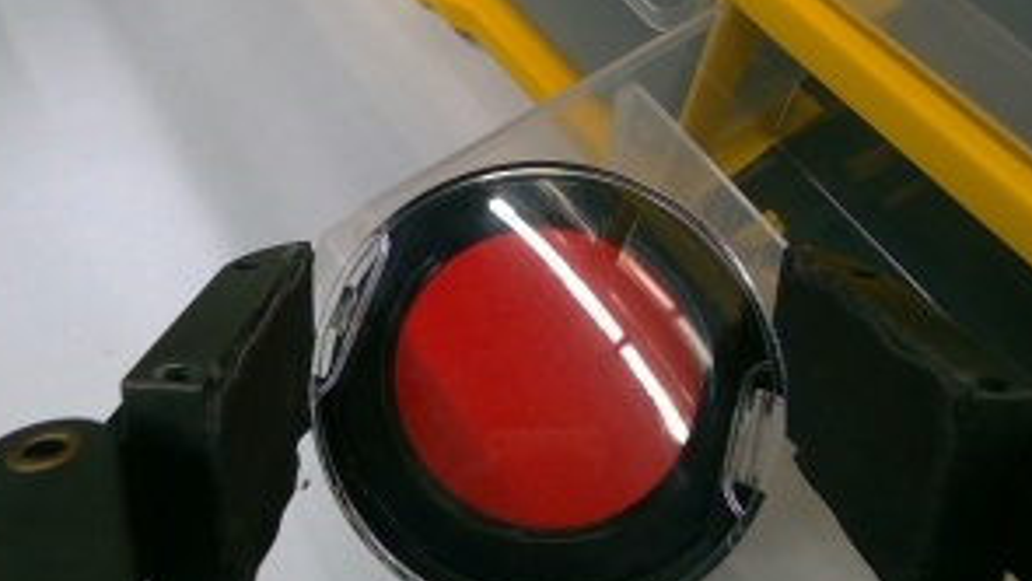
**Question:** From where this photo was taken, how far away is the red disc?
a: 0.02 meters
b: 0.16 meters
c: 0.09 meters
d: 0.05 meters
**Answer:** c

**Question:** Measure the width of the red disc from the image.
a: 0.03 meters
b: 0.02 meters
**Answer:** a

